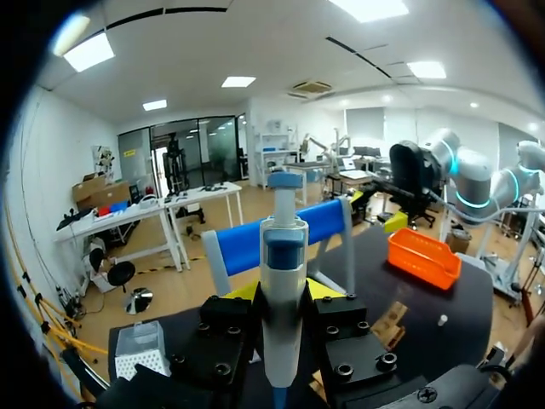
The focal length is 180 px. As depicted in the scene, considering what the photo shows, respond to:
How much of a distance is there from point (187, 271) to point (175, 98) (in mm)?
3910

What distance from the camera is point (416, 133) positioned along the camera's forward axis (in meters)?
3.65

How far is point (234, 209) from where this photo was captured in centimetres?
342.3

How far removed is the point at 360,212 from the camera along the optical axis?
8.957 ft

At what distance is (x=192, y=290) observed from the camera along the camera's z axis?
4.716 feet

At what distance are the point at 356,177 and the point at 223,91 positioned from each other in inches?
142.10

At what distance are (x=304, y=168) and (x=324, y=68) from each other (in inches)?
77.28

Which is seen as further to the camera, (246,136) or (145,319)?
(246,136)

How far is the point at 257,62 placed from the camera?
2159 mm

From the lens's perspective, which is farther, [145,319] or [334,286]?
[145,319]

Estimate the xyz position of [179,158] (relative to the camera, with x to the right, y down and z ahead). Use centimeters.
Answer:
(-171.7, -91.0, 259.6)

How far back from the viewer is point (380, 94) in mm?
3144

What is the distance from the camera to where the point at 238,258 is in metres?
0.27

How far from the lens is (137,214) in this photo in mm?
1255

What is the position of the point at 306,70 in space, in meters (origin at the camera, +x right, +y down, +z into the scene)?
(0.467, -2.612, 2.524)

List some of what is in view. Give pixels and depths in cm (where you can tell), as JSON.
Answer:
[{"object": "pipette", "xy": [283, 282], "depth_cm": 10.1}, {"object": "tip box", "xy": [138, 349]}]

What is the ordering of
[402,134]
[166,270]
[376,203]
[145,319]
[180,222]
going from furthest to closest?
[402,134] > [376,203] > [180,222] > [166,270] > [145,319]

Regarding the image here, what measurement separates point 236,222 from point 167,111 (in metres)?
4.15
